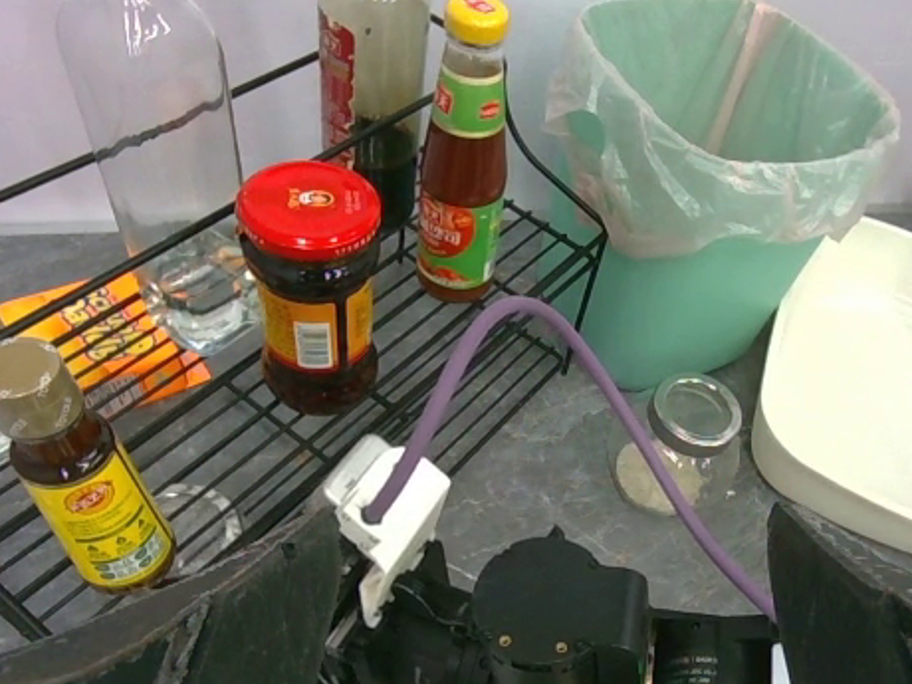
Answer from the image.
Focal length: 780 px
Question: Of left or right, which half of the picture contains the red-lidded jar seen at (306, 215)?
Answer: left

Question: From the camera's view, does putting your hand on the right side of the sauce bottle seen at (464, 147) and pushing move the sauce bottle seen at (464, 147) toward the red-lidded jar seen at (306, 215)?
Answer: yes

